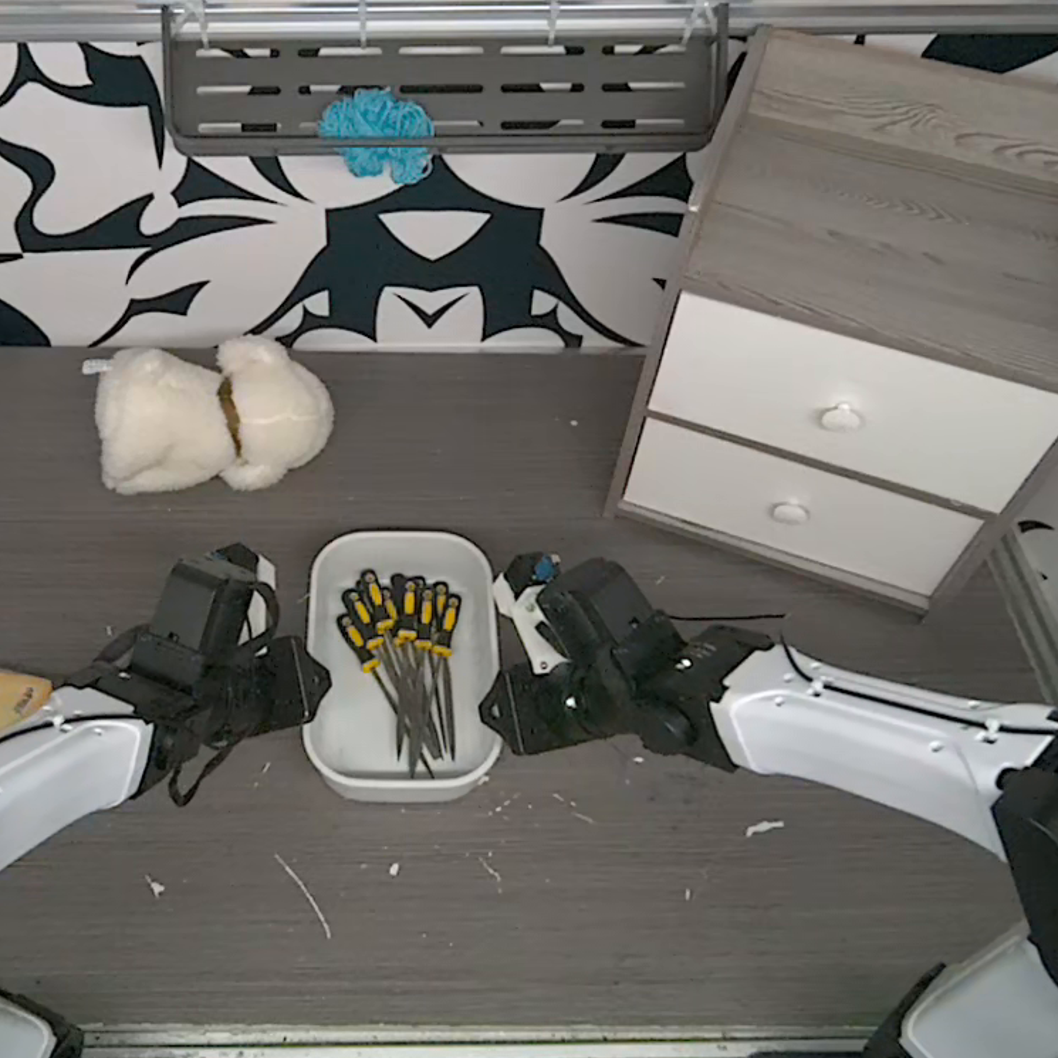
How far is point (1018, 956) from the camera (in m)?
0.529
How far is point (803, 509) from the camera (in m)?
0.976
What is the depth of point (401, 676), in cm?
96.1
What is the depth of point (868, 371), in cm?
81.1
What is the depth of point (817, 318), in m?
0.821
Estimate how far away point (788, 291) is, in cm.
83.1
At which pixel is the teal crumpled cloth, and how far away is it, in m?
(364, 112), 0.923 m
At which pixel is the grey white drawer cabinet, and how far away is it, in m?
(898, 281), 0.844 m
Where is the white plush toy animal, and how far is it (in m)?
(165, 422), 1.010 m
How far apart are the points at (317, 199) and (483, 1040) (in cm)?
78.4
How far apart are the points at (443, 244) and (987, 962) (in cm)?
80.8
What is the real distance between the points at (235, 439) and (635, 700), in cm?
51.1
